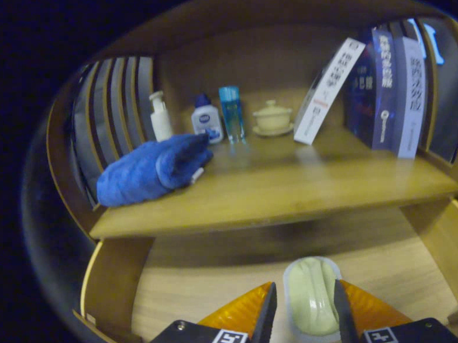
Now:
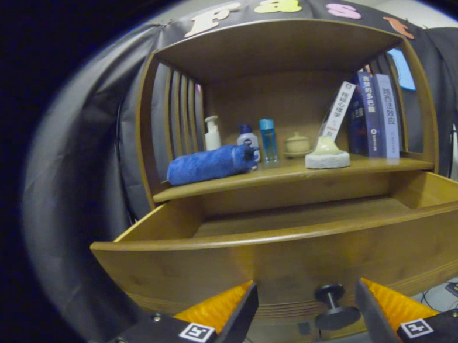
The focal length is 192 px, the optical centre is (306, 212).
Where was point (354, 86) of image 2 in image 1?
[362, 46]
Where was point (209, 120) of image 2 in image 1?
[154, 98]
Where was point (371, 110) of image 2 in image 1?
[387, 84]
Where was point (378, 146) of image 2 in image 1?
[388, 135]
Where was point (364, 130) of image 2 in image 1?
[370, 109]
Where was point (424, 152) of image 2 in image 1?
[456, 165]
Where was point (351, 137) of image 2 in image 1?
[349, 110]
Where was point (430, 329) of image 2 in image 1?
on the gripper
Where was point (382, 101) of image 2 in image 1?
[406, 76]
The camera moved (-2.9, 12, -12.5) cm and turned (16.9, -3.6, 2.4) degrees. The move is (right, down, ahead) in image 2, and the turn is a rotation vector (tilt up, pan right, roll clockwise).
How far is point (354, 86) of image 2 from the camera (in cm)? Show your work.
Match in image 1: (362, 46)
Lens distortion: too large to triangulate
Depth by eye: about 37.4 cm
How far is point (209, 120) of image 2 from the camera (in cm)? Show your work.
Match in image 1: (154, 98)
Lens distortion: too large to triangulate
Depth by eye: about 42.8 cm
